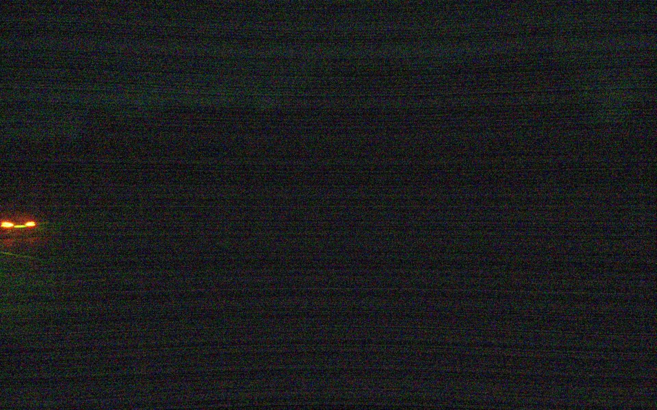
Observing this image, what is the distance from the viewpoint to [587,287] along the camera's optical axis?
23.0 feet

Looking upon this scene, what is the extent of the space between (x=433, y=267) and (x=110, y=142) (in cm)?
4313

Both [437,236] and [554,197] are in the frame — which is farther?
[554,197]

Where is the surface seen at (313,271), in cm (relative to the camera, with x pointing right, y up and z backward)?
(-39, -154, -890)

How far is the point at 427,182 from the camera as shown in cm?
1926

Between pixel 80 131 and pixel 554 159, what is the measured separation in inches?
2399

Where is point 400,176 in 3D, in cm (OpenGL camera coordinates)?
(380, 177, -1770)

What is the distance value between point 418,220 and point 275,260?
873cm

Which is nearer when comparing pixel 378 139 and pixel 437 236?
pixel 437 236

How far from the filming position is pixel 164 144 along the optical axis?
3526cm

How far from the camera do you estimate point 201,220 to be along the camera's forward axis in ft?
68.3

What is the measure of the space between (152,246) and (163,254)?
3.52 metres

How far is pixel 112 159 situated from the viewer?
134 ft

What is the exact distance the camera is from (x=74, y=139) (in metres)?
61.6

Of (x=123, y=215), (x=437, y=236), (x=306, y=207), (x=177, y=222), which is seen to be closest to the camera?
(x=437, y=236)

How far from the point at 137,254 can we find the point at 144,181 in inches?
1050

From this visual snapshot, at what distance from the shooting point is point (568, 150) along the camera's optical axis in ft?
62.1

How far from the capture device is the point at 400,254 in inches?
493

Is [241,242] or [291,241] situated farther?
[241,242]

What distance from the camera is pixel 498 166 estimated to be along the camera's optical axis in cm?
1781

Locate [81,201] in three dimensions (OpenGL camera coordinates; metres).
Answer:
(-31.28, 1.25, -42.47)

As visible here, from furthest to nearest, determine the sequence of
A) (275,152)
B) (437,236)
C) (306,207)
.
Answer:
1. (275,152)
2. (306,207)
3. (437,236)

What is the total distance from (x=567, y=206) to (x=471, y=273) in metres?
9.13
